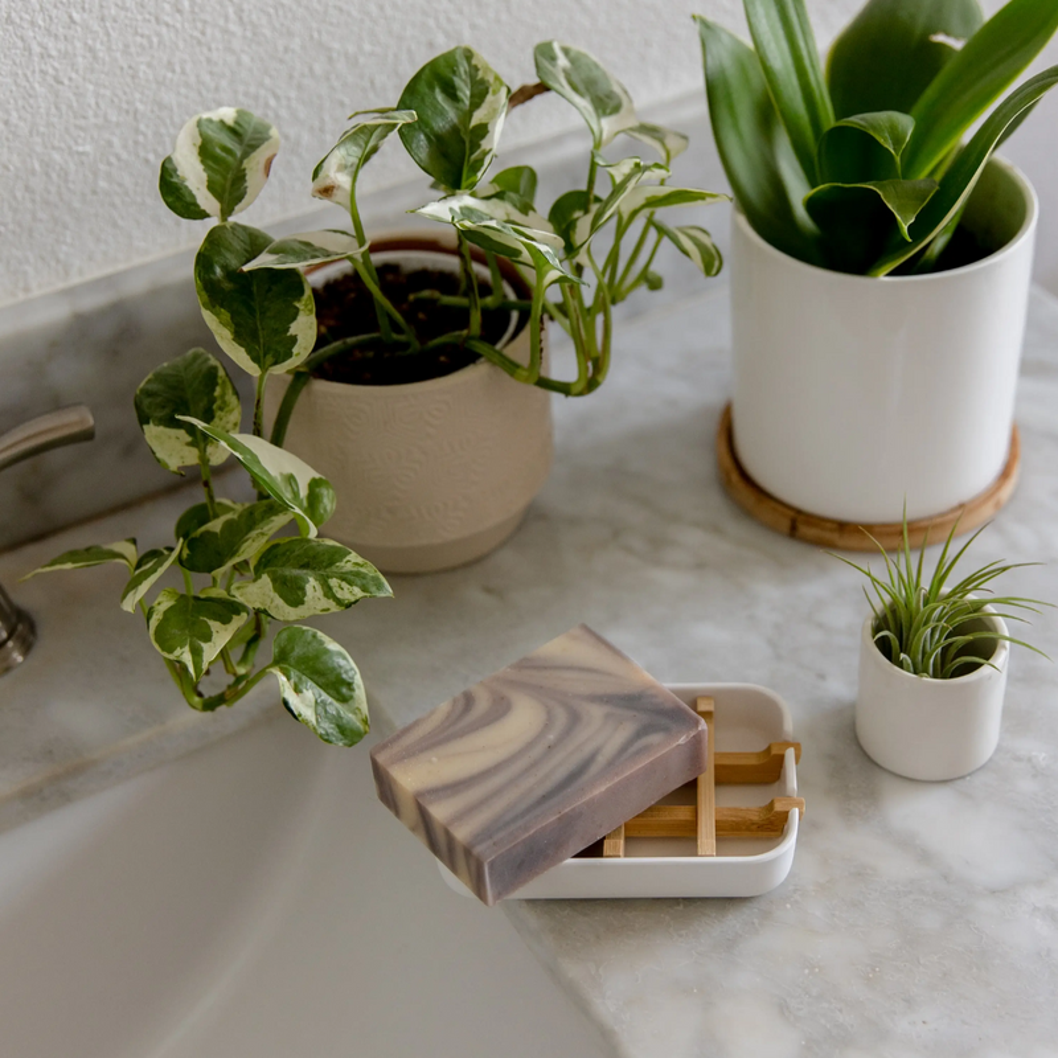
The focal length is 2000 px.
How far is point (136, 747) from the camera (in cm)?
81.6
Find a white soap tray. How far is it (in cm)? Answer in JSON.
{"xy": [679, 856], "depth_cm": 72.5}
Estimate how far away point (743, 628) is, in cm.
82.9
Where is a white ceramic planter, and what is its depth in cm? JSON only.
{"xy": [882, 370], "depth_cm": 79.3}
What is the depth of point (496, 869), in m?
0.685
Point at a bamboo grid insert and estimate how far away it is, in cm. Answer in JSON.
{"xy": [706, 800], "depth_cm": 73.8}
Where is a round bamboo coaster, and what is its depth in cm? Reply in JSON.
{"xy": [844, 528], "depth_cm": 85.1}
